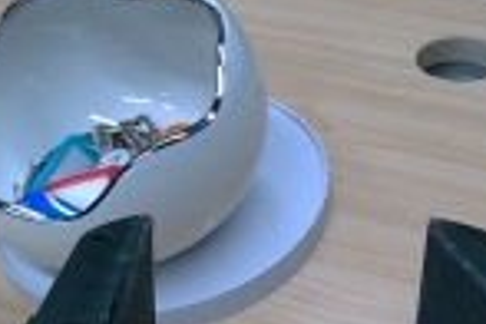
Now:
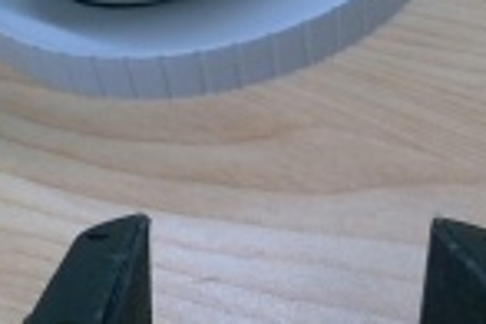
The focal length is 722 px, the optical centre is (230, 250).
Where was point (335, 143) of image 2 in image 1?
out of view
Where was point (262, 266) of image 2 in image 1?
out of view
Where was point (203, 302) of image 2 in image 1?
out of view
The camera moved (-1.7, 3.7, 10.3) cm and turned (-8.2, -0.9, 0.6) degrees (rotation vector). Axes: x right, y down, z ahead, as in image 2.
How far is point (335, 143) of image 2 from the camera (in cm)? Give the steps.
Same point in image 1: out of view, so can't triangulate
Depth by eye ≈ 18.9 cm
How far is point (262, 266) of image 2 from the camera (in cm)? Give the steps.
Same point in image 1: out of view, so can't triangulate
Depth by eye ≈ 17.0 cm
